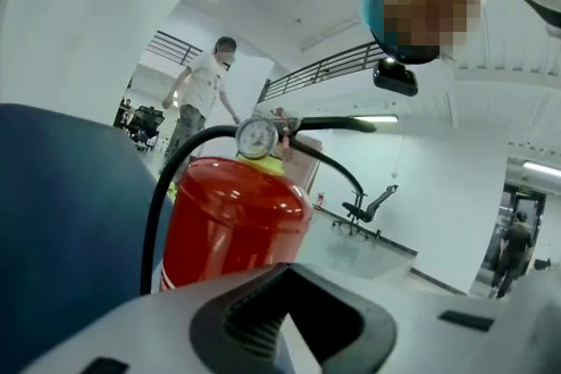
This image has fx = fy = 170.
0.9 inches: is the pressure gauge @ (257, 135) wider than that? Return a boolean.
True
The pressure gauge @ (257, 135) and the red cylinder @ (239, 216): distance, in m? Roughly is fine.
About 0.07 metres.
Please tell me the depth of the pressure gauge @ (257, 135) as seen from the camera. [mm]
About 136 millimetres.
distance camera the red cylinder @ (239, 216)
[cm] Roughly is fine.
About 10 centimetres.
